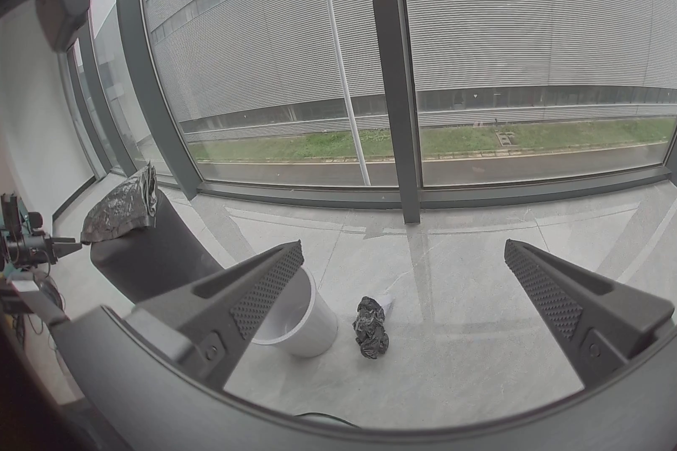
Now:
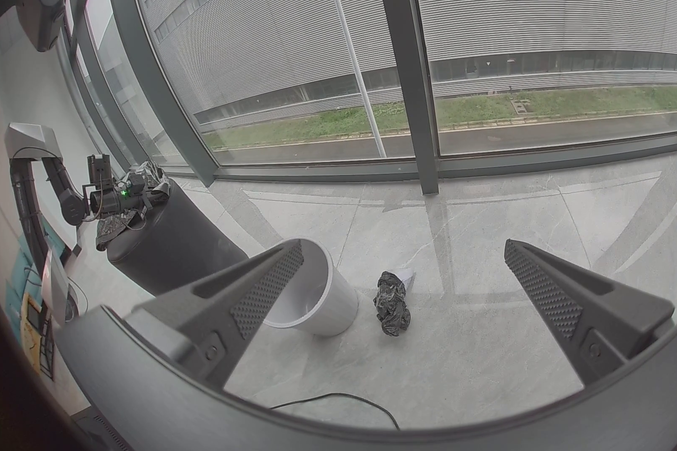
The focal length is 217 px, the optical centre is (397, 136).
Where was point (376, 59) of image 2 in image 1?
[366, 85]
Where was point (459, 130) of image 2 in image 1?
[444, 160]
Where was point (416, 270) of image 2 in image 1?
[396, 296]
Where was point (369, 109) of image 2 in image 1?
[355, 134]
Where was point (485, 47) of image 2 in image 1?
[472, 80]
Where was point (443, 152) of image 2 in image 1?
[426, 183]
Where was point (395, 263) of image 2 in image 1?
[375, 290]
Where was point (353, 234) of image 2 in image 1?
[333, 258]
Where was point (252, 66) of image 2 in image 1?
[244, 81]
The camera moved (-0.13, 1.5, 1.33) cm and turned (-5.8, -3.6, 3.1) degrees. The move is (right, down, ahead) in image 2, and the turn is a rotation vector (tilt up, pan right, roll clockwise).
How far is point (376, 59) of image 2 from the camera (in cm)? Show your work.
Match in image 1: (366, 85)
Lens distortion: small
Corrected for the turn = (366, 85) rotated by (5.8, 3.6, -3.1) degrees = (376, 63)
Shift in y = 63 − 59 = 4 px, too small to triangulate
Estimated depth ≈ 70.8 cm
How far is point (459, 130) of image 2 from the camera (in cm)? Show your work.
Match in image 1: (444, 160)
Lens distortion: small
Corrected for the turn = (444, 160) rotated by (5.8, 3.6, -3.1) degrees = (459, 135)
Shift in y = 135 − 130 = 5 px, too small to triangulate
Estimated depth ≈ 81.8 cm
